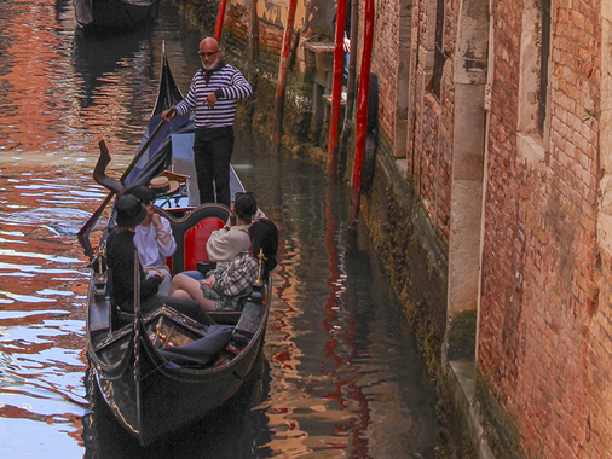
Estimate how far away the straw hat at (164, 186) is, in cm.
1463.3
